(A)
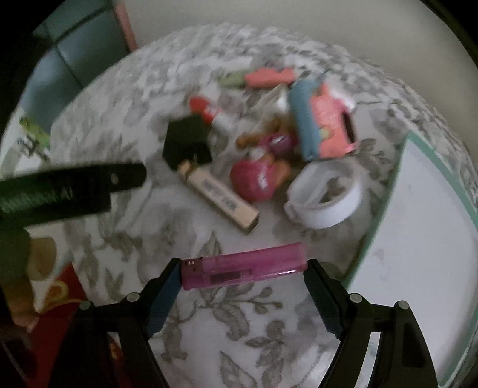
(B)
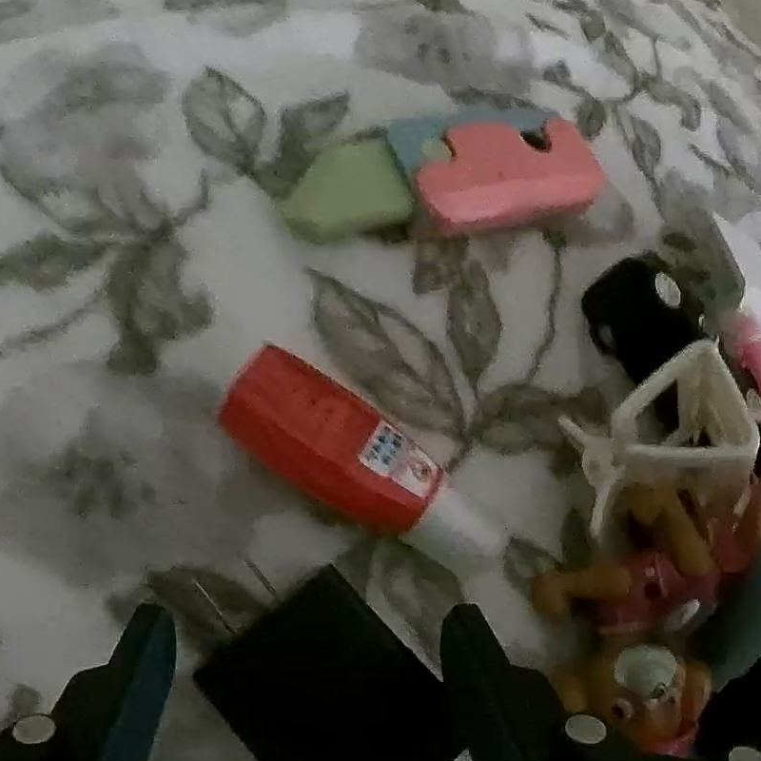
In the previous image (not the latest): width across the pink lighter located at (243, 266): 2 centimeters
